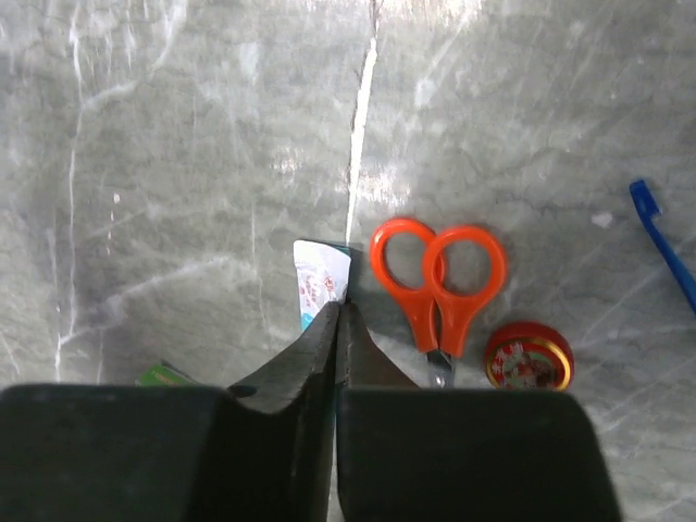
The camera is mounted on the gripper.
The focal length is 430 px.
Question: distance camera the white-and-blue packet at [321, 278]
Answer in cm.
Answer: 14.9

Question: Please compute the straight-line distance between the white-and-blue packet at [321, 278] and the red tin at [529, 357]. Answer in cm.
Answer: 7.1

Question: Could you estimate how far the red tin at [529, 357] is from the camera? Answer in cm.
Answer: 12.6

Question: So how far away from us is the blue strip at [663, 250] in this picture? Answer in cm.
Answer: 10.6

